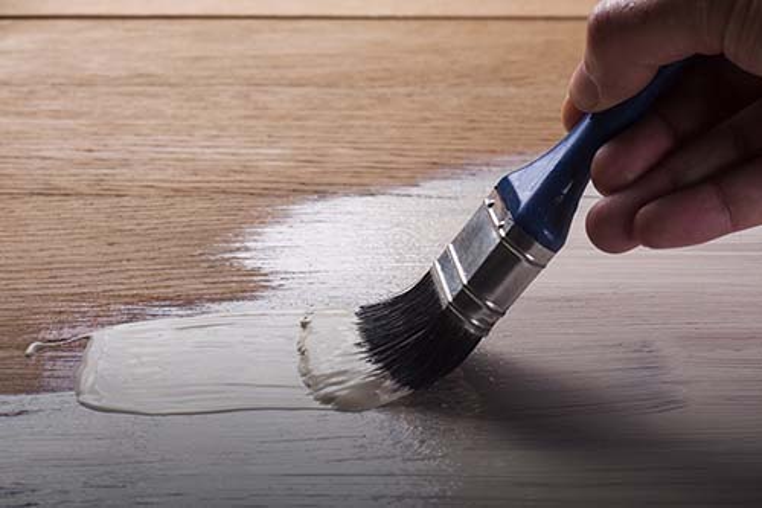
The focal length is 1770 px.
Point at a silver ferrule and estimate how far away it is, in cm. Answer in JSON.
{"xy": [488, 266], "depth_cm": 59.9}
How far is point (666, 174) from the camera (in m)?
0.646
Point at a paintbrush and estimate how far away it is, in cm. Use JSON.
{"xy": [489, 257], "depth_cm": 59.9}
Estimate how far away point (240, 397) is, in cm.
60.8
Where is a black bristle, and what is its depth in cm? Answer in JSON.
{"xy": [415, 336], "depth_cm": 61.5}
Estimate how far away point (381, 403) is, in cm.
61.2
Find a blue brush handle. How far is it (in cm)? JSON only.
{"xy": [570, 167], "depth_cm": 60.4}
